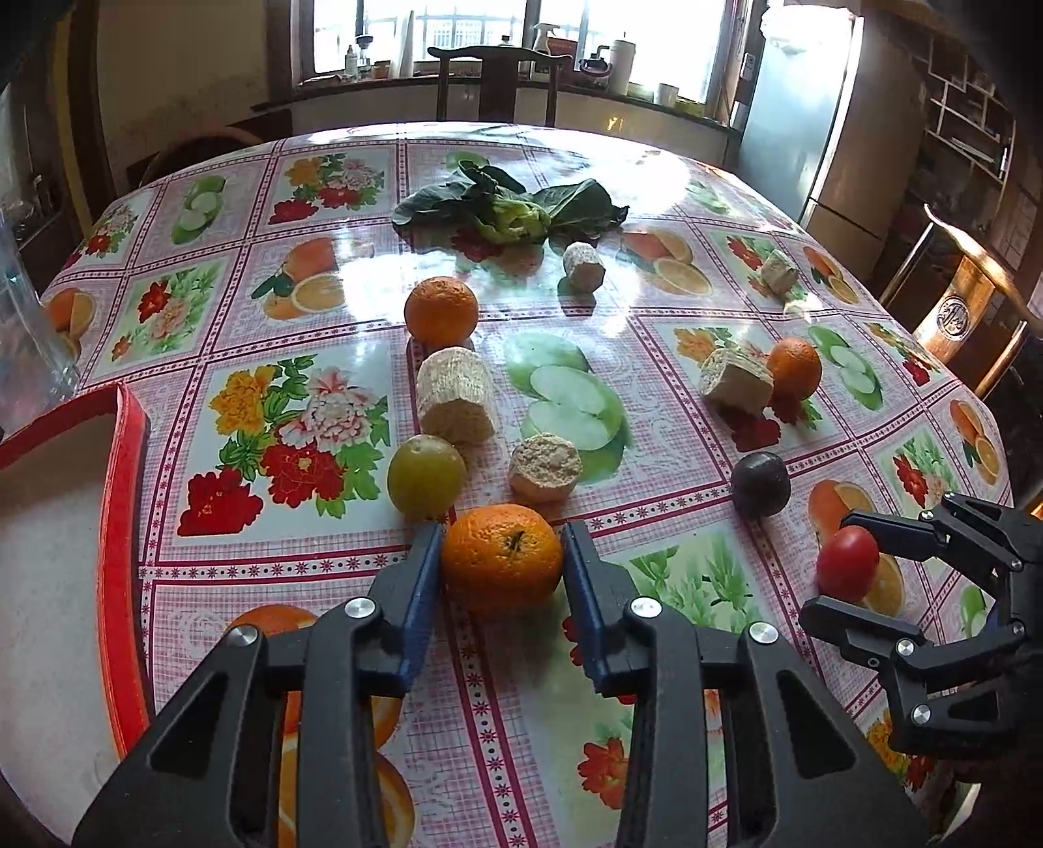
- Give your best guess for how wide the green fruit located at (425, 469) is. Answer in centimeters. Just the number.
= 2.4
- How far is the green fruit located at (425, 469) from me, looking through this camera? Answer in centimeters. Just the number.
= 12.4
